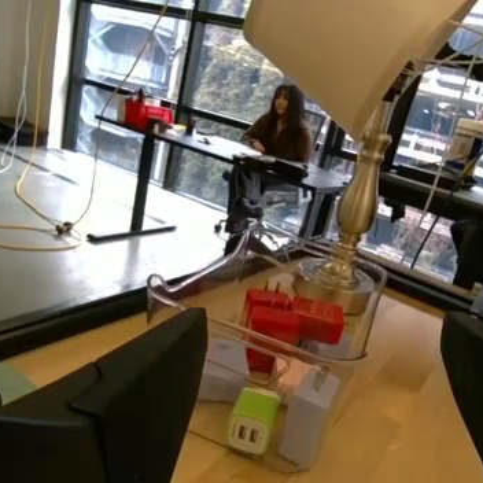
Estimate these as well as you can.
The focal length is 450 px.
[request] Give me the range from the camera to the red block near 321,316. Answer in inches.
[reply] Approximately 18.0 in.
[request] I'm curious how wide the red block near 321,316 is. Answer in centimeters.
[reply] Close to 4.8 cm.
